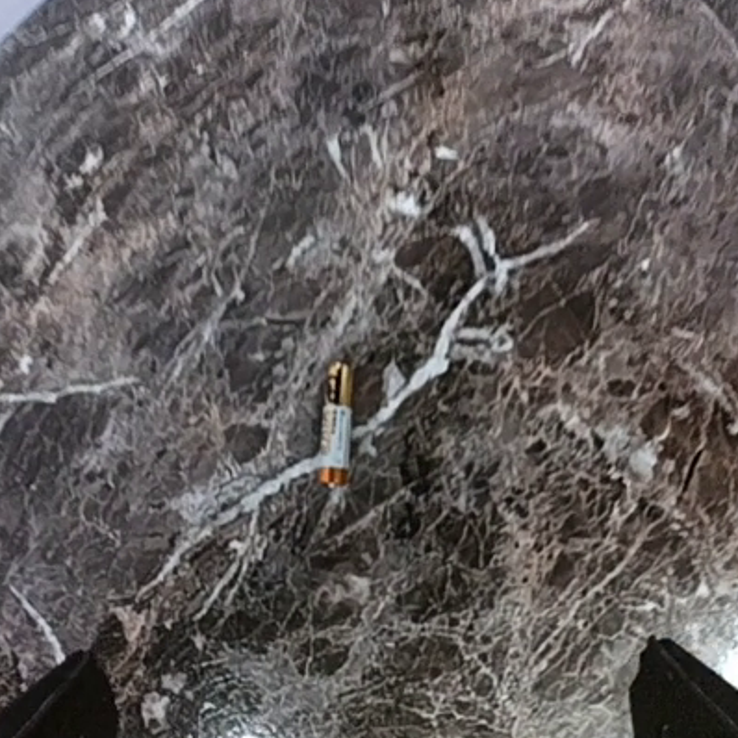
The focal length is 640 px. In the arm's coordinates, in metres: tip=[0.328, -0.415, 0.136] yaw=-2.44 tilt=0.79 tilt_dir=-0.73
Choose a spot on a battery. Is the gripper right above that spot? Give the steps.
Battery: at (336, 410)
Going straight down, the gripper lands at: (423, 631)
Offset right in the image ≈ -0.029 m
Offset up in the image ≈ 0.079 m
Image right, in the arm's axes = (cos(yaw), sin(yaw)) = (cos(-2.44), sin(-2.44)) = (-0.764, -0.645)
Image up, in the arm's axes = (-sin(yaw), cos(yaw)) = (0.645, -0.764)
Move = offset right × image right + offset up × image up = -0.029 × (-0.764, -0.645) + 0.079 × (0.645, -0.764) = (0.073, -0.042) m
Goal = tip + move = (0.328, -0.415) + (0.073, -0.042) = (0.401, -0.457) m
Length of the move = √(0.073² + (-0.042)²) = 0.084 m
Lined up (within 0.02 m)? 0.084 ≥ 0.02, so no
